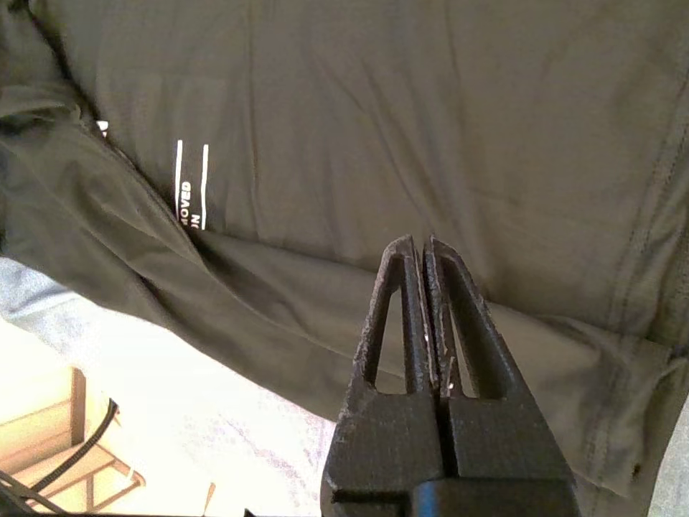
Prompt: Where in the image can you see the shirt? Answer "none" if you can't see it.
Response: (420, 143)

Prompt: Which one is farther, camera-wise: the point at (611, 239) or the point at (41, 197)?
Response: I'd go with the point at (41, 197).

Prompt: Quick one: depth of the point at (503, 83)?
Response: 22.1 cm, roughly.

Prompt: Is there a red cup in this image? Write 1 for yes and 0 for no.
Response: 0

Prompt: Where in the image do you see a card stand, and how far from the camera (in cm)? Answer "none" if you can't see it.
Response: none

